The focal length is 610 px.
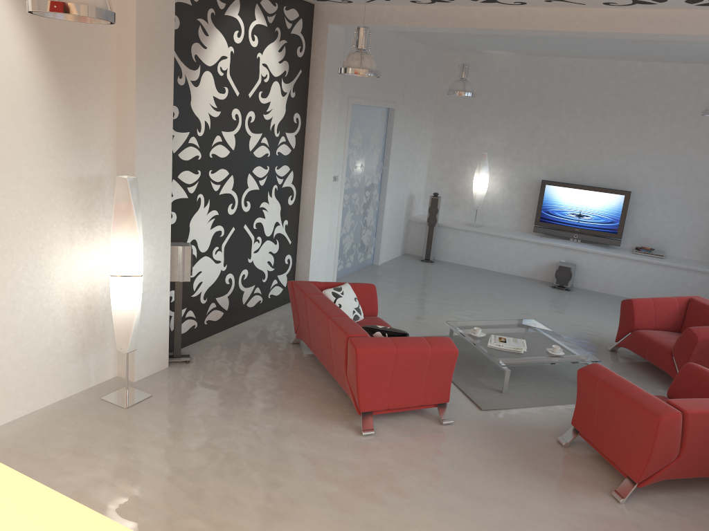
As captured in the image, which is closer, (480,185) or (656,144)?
(656,144)

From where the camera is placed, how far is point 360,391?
15.5 feet

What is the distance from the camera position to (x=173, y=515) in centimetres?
362

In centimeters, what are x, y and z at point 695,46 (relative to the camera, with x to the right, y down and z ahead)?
(406, -261, 732)

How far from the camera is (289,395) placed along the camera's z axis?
5.25 meters

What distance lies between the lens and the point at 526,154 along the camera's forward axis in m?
10.3

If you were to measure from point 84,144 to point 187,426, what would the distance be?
7.32ft

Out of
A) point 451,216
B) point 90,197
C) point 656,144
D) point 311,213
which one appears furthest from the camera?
point 451,216

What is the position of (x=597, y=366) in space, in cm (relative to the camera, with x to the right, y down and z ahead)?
(186, 78, 469)

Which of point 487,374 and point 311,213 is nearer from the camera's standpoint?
point 487,374

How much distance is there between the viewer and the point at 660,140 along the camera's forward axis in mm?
9346

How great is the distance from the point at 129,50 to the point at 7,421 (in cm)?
285

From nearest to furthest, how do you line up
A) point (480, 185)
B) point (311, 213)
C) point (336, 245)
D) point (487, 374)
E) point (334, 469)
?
point (334, 469), point (487, 374), point (311, 213), point (336, 245), point (480, 185)

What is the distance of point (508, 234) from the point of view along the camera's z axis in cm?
1005

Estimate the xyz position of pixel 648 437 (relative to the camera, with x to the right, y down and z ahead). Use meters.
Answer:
(1.93, 1.13, 4.03)

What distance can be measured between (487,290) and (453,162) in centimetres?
284

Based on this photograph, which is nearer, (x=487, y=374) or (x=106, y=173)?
(x=106, y=173)

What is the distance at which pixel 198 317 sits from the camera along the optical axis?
6120 mm

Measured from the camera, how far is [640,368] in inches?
259

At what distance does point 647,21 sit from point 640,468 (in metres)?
3.82

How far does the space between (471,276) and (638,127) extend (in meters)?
3.41

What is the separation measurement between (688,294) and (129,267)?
7.94 meters

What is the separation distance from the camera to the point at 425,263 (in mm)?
10376
